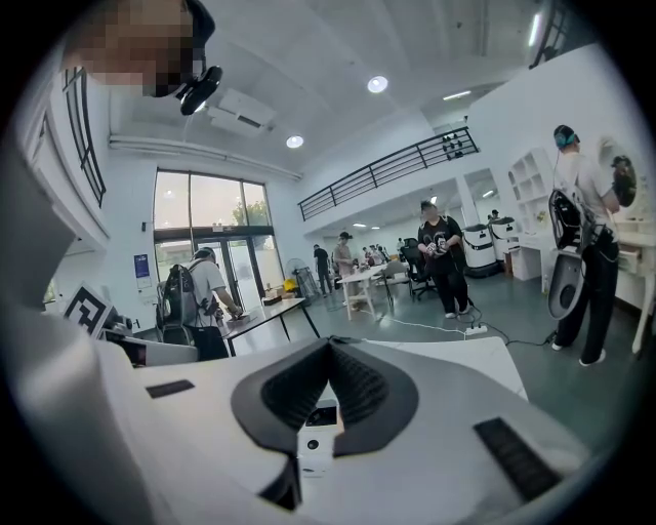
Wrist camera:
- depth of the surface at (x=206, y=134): 278 cm
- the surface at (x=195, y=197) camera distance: 326 cm
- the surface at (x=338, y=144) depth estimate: 460 cm
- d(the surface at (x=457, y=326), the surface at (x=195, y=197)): 604 cm
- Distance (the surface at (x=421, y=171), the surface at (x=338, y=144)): 295 cm
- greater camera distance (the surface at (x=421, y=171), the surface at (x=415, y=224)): The surface at (x=415, y=224)
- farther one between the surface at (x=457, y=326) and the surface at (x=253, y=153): The surface at (x=253, y=153)
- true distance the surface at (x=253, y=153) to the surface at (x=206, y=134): 157 cm
